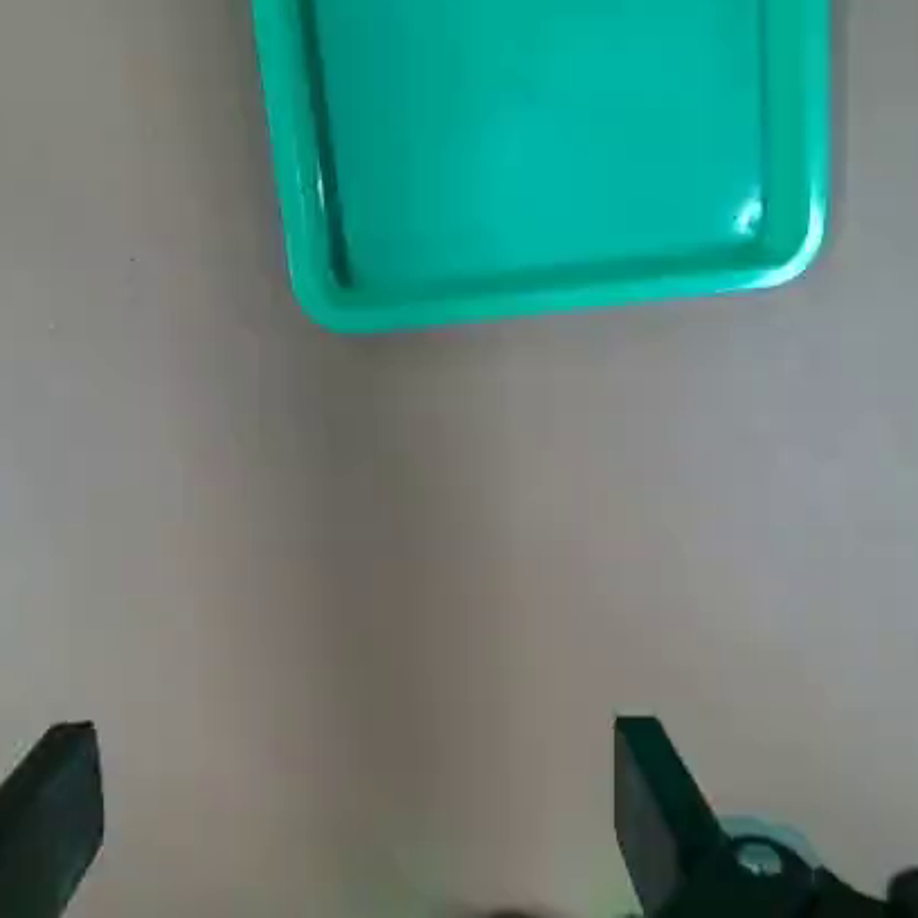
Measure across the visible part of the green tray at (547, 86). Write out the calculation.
Actual size ≈ 33.8 cm
Edge pixels: (266, 103), (829, 103)
Size in pixels = 829 − 266 = 563 px
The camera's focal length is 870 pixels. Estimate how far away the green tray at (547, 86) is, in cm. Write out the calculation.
Distance = focal length × actual size / size in pixels = 870 × 33.8 / 563 = 52.2 cm
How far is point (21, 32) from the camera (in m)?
0.527
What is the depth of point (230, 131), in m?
0.542
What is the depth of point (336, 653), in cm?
62.6
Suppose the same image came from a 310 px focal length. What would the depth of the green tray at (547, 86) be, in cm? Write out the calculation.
Distance = focal length × actual size / size in pixels = 310 × 33.8 / 563 = 18.6 cm
